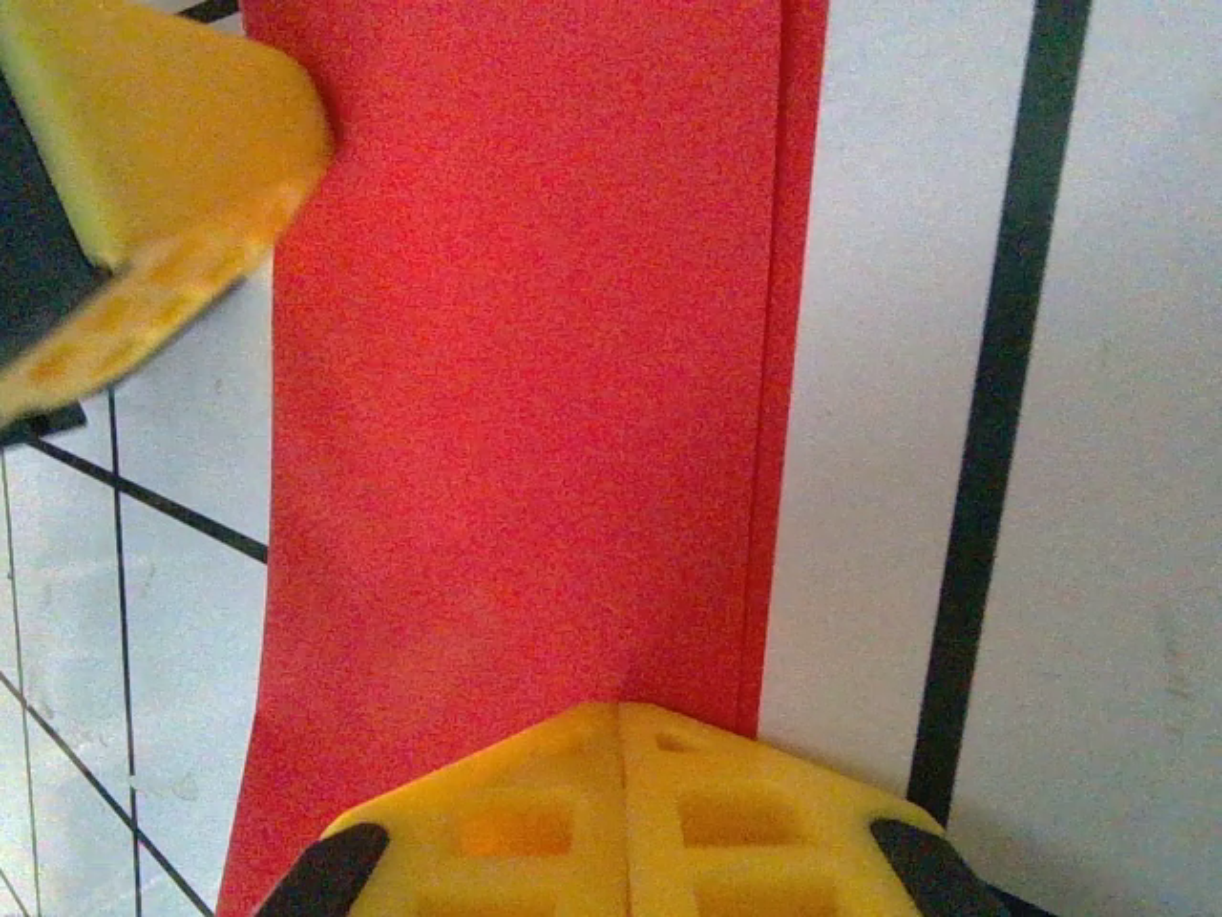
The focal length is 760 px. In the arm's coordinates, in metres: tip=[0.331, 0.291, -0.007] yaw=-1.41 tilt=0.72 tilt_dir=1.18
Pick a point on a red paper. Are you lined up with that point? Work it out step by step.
Red paper: at (541, 266)
Spot straight below the gripper: (627, 745)
Error right in the image ≈ -0.004 m
Error up in the image ≈ 0.057 m
Image right, in the arm's axes = (cos(yaw), sin(yaw)) = (cos(-1.41), sin(-1.41)) = (0.160, -0.987)
Image up, in the arm's axes = (-sin(yaw), cos(yaw)) = (0.987, 0.160)
Move = error right · image right + error up · image up = -0.004 · (0.160, -0.987) + 0.057 · (0.987, 0.160) = (0.056, 0.013) m
Goal = tip + move = (0.331, 0.291) + (0.056, 0.013) = (0.387, 0.304) m
Length of the move = √(0.056² + 0.013²) = 0.057 m
Lined up (within 0.02 m)? 0.057 ≥ 0.02, so no
